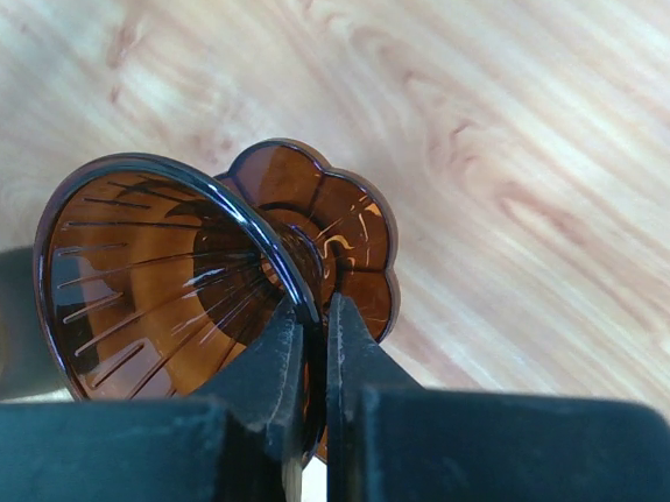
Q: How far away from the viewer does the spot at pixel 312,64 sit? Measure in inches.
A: Around 11.1 inches.
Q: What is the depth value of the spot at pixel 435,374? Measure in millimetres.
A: The camera is 278 millimetres from the spot at pixel 435,374.
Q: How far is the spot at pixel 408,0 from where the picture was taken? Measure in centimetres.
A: The camera is 27.4 centimetres from the spot at pixel 408,0.
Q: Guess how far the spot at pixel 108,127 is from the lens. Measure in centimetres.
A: Looks like 29.7 centimetres.
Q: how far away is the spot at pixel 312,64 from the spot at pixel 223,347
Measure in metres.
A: About 0.175 metres, straight-line.
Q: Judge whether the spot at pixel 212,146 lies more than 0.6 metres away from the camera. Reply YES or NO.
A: NO
